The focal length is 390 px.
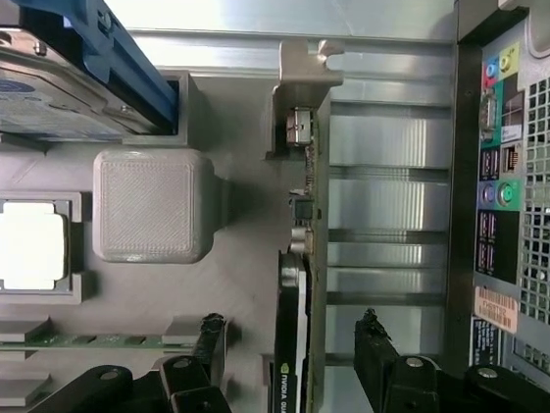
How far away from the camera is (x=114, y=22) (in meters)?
0.116

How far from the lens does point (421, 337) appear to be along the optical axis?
0.803ft

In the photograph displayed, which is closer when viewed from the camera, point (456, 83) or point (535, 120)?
point (535, 120)

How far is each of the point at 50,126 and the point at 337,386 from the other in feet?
0.724

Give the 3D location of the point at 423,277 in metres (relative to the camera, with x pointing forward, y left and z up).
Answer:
(0.245, -0.094, -0.045)

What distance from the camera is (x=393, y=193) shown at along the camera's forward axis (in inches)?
9.59

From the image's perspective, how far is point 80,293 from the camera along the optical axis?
0.721 ft

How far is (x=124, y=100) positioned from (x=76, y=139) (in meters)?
0.097

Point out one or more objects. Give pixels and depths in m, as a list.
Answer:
- hard drive (49,98): 0.132 m
- grey tray (244,266): 0.236 m
- gpu (291,384): 0.163 m

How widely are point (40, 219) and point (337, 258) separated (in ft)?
0.578

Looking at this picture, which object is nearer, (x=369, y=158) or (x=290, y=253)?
(x=290, y=253)

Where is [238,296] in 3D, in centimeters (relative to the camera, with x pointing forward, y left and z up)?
(23.6, 2.2, -5.5)

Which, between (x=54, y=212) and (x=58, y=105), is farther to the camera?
(x=54, y=212)

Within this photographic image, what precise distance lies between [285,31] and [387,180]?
0.112 m

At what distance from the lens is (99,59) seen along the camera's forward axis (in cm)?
11.1

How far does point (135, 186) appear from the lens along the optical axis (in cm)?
9.4

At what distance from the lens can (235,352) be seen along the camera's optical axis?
9.27 inches

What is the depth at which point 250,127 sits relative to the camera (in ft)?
0.768
